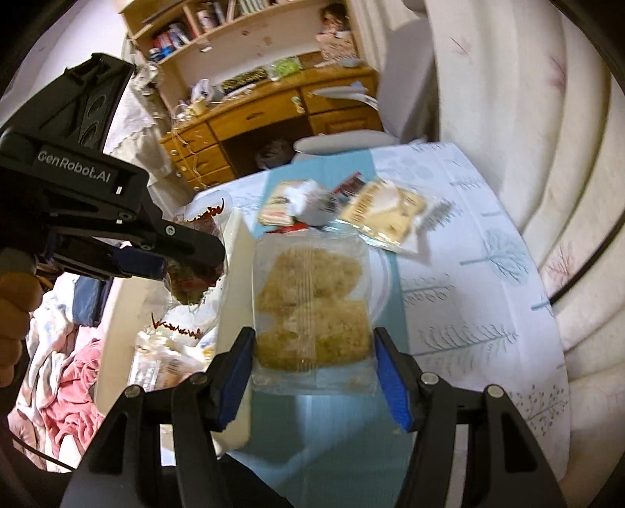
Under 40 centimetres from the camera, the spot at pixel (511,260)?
yes
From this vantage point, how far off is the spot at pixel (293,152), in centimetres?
about 152.8 centimetres
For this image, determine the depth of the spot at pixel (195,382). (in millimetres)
about 72 millimetres
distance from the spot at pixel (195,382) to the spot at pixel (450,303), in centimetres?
about 27.6 centimetres
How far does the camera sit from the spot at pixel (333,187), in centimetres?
about 42.0 centimetres
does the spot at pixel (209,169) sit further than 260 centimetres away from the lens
no
